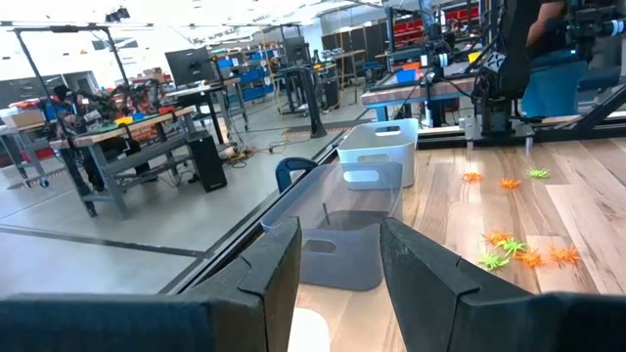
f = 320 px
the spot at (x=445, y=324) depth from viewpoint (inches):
2.6
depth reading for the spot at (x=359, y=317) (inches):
12.3
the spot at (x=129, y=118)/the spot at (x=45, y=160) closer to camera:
spot at (x=129, y=118)
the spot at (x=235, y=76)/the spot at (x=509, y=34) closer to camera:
spot at (x=509, y=34)
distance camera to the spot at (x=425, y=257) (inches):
3.0
